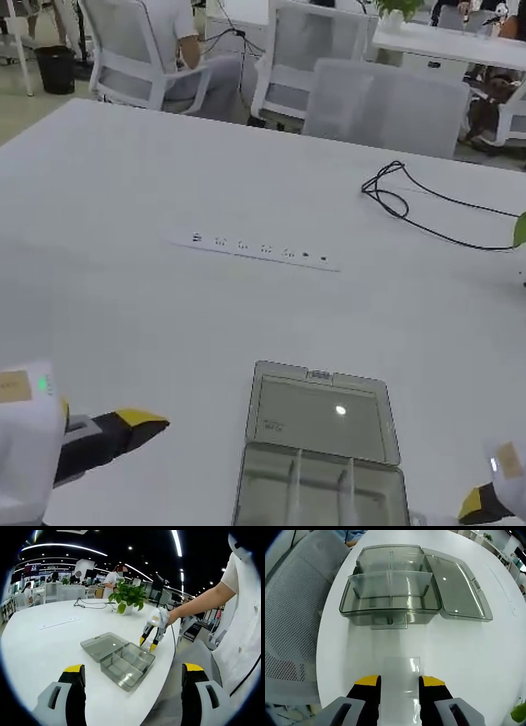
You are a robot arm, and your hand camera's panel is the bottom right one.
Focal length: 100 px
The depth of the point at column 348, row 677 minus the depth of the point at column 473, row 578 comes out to -0.024 meters.
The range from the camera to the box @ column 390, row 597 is 0.157 meters.
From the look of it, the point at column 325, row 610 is 0.155 meters from the camera.
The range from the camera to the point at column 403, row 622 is 0.135 meters.
